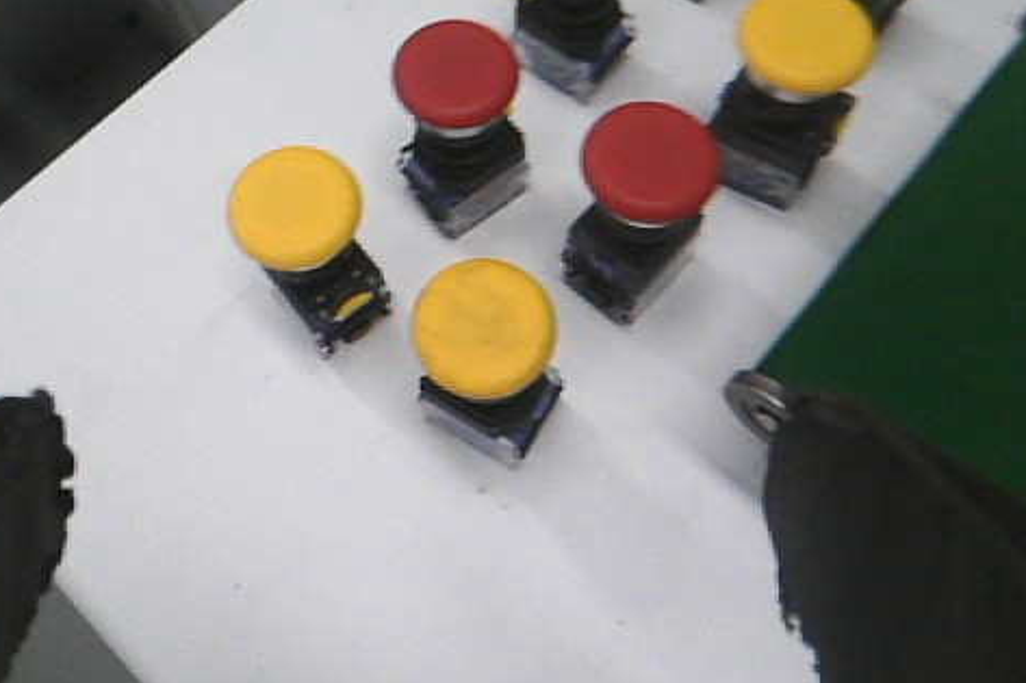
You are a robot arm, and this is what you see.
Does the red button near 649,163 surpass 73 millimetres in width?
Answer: Nope
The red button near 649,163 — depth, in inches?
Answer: 11.5 inches
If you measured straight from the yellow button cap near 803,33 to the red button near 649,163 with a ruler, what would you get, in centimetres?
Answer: 6.2 centimetres
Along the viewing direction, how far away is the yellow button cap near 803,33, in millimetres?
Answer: 307 millimetres
